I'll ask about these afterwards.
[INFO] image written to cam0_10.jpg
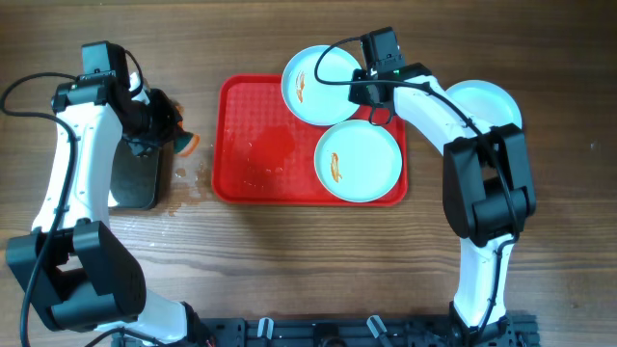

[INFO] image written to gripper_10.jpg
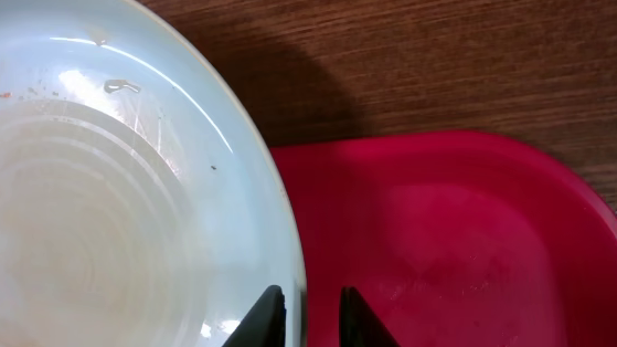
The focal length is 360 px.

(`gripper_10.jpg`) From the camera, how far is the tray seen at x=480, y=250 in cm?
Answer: Close to 11.3 cm.
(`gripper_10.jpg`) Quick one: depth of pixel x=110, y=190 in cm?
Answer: Its depth is about 11.7 cm.
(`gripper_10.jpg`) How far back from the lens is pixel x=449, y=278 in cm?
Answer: Approximately 11.5 cm.
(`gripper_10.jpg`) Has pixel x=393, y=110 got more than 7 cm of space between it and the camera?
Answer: yep
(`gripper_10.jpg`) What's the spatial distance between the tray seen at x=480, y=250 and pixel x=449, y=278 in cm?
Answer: Around 1.3 cm, point to point.
